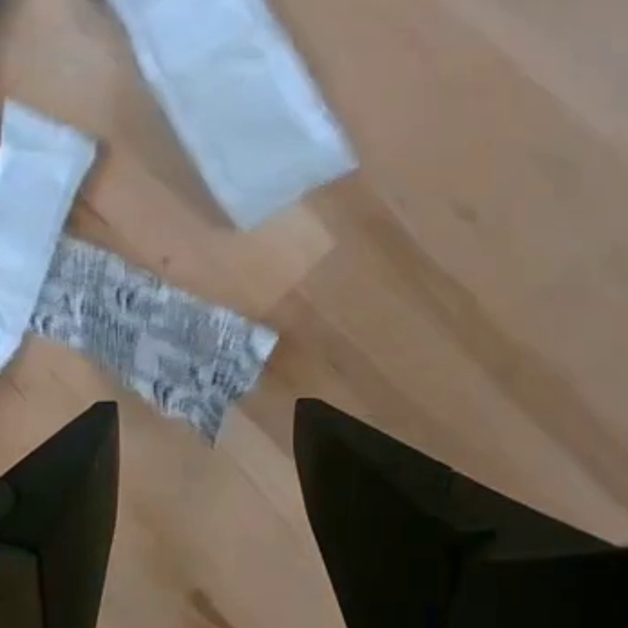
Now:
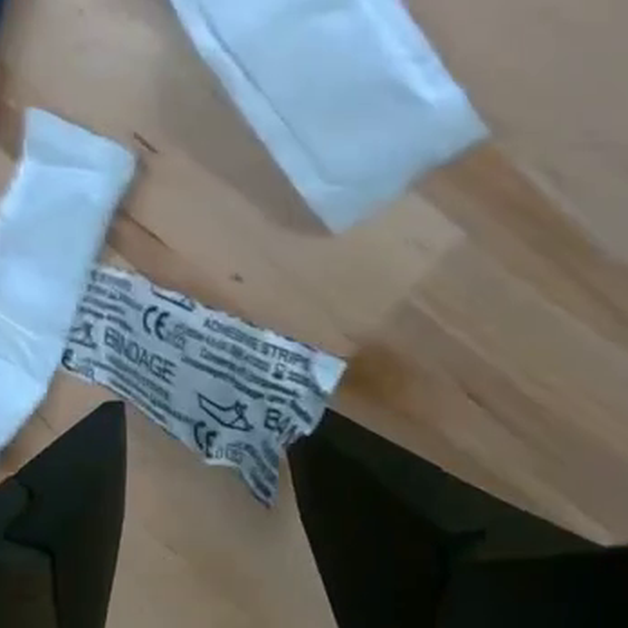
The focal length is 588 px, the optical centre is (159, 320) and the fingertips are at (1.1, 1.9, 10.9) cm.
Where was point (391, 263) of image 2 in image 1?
[283, 259]
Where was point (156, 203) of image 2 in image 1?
[107, 194]
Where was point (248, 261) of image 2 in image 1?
[176, 248]
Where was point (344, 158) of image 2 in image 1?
[252, 173]
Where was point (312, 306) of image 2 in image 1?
[225, 288]
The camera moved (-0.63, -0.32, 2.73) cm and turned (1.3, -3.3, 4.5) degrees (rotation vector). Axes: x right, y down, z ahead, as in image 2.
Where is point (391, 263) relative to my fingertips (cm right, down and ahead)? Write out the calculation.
Same point in image 1: (283, 259)
Lens distortion: small
Without the rotation = (283, 259) rotated by (-1.3, 3.3, -4.5) degrees = (314, 261)
Disparity in x = 314 - 391 = -77 px
Pixels from centre = 314 - 159 = 155 px
Depth = (focal length * move right - pixels from centre * move ahead) / disparity = (588 * (-0.63) - 155 * 2.73) / (-77) = (-370.44 - 423.15) / (-77) = -793.59 / (-77) = 10.3 cm
Right of the camera = (x - centre x) * depth / focal length = (391 - 159) * 10.3 / 588 = 4.1 cm
Down from the camera = (y - centre y) * depth / focal length = (263 - 320) * 10.3 / 588 = -1.0 cm
Offset = (right, down, depth) - fingertips = (4.1, -1.0, 10.3) - (1.1, 1.9, 10.9) = (3.0, -2.9, -0.6) cm
Between the fingers? no
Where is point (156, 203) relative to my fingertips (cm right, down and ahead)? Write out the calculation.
Same point in image 1: (107, 194)
Lens distortion: small
Without the rotation = (107, 194) rotated by (-1.3, 3.3, -4.5) degrees = (132, 211)
Disparity in x = 132 - 156 = -24 px
Pixels from centre = 132 - 159 = -27 px
Depth = (focal length * move right - pixels from centre * move ahead) / disparity = (588 * (-0.63) - (-27) * 2.73) / (-24) = (-370.44 - (-73.71)) / (-24) = -296.73 / (-24) = 12.4 cm
Right of the camera = (x - centre x) * depth / focal length = (156 - 159) * 12.4 / 588 = -0.1 cm
Down from the camera = (y - centre y) * depth / focal length = (203 - 320) * 12.4 / 588 = -2.5 cm
Offset = (right, down, depth) - fingertips = (-0.1, -2.5, 12.4) - (1.1, 1.9, 10.9) = (-1.2, -4.4, 1.5) cm
Between the fingers? no
